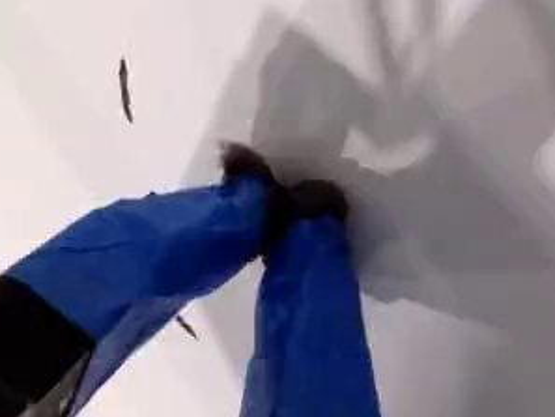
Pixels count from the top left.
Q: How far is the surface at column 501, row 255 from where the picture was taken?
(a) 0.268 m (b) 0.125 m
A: (b)
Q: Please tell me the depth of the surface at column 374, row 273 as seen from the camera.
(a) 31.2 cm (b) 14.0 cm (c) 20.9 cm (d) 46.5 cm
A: (b)
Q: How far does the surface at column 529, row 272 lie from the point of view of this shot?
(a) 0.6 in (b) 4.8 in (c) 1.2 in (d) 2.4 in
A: (b)
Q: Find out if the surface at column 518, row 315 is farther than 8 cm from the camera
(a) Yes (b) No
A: (a)
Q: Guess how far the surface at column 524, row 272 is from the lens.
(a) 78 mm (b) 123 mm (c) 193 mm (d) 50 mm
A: (b)
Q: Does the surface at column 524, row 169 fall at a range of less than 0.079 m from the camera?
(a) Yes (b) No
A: (b)
